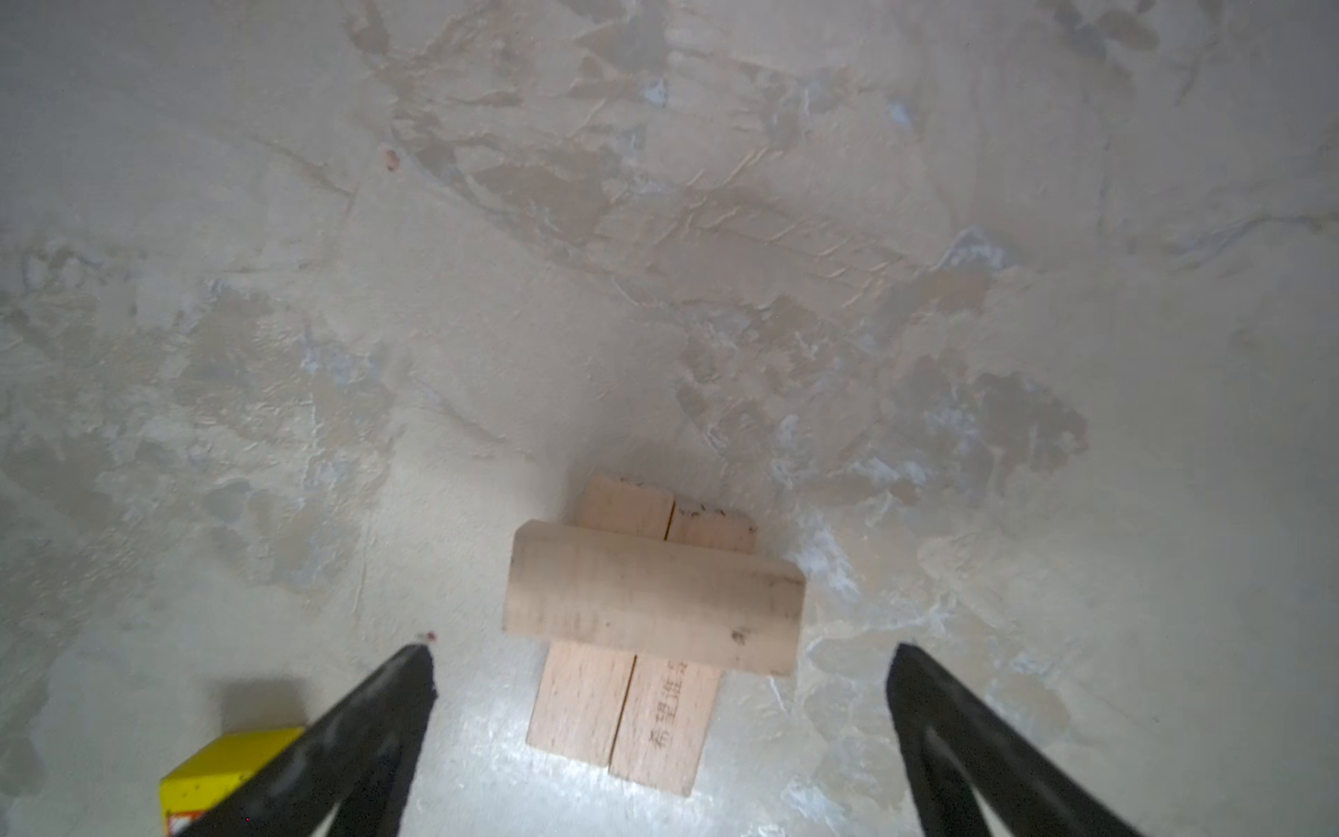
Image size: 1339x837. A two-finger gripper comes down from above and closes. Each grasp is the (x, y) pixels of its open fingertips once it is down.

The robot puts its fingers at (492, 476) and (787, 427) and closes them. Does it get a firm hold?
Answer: No

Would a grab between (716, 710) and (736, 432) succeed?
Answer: Yes

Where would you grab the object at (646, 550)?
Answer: [[643, 661], [673, 444]]

